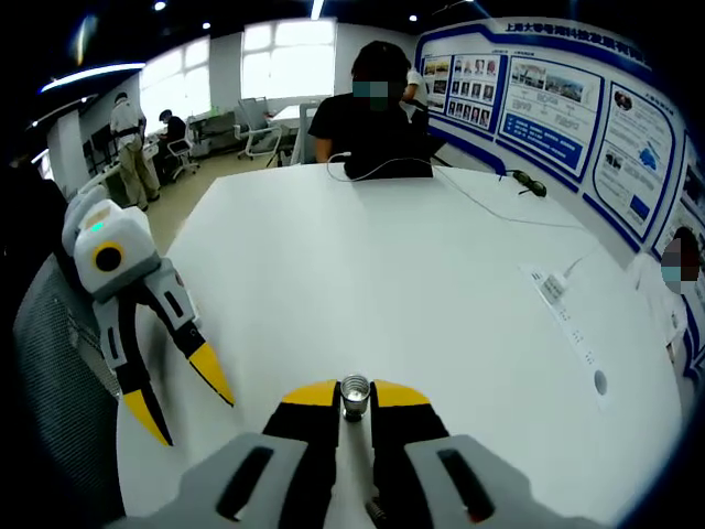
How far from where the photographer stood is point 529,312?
0.243 meters

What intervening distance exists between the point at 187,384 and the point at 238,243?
0.213 metres

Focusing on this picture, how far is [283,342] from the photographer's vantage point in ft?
0.676

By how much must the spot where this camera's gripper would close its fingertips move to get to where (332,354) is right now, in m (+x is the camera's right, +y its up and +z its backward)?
(-0.026, -0.013, -0.075)

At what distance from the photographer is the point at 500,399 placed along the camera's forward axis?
165 millimetres

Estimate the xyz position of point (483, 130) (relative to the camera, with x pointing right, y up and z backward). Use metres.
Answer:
(1.519, 1.696, -2.100)

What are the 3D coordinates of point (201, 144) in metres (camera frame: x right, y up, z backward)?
(-2.811, 2.303, -3.041)

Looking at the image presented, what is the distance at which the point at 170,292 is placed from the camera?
140 mm

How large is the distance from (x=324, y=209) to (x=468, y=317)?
0.281 metres

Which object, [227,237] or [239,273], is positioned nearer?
[239,273]

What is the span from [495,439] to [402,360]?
0.397 feet

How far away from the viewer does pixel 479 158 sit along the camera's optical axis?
2.317m

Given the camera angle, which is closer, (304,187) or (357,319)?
(357,319)

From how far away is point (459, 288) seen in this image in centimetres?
26.9

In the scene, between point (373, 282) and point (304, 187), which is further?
point (304, 187)

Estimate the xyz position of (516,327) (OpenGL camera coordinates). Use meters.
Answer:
(0.192, -0.067, -0.226)

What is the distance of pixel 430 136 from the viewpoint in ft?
1.459

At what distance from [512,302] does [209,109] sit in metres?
4.728

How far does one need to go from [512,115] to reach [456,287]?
257.7 cm

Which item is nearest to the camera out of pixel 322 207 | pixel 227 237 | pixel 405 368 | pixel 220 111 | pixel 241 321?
pixel 405 368

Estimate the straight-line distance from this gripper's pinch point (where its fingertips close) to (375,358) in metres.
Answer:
0.077

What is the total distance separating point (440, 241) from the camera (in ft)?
1.107

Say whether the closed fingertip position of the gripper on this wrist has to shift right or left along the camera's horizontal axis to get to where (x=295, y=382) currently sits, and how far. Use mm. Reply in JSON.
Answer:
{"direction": "left", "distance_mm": 56}

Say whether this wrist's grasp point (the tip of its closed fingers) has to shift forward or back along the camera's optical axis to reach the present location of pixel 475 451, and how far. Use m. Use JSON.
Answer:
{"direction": "back", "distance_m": 0.081}

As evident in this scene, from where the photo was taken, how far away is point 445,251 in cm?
32.0

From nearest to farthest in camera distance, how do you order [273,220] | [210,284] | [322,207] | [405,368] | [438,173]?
[405,368] < [210,284] < [273,220] < [322,207] < [438,173]

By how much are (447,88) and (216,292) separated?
3.787m
